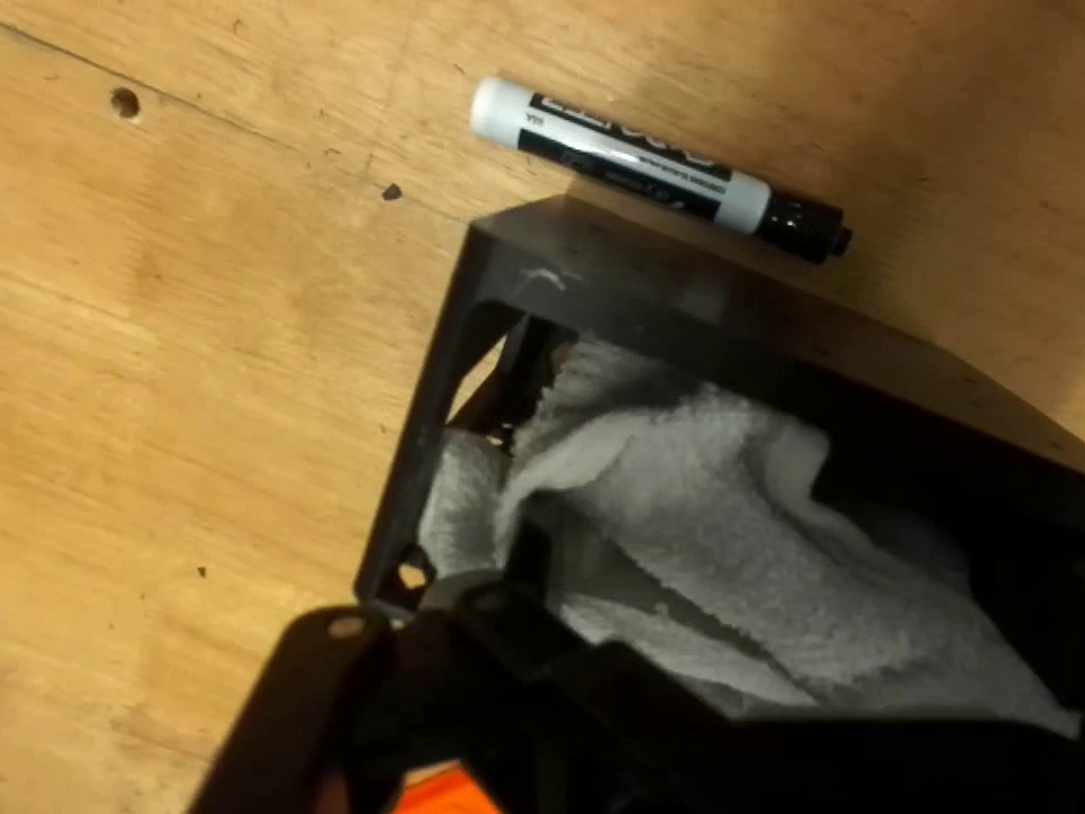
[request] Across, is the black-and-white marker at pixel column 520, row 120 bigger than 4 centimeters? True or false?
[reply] False.
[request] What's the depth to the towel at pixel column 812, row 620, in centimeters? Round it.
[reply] 15
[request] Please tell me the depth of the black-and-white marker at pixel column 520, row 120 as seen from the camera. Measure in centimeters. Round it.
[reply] 24
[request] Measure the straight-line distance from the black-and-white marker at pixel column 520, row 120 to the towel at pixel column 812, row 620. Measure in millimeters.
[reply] 169
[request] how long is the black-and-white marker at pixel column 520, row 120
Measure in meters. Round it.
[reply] 0.12
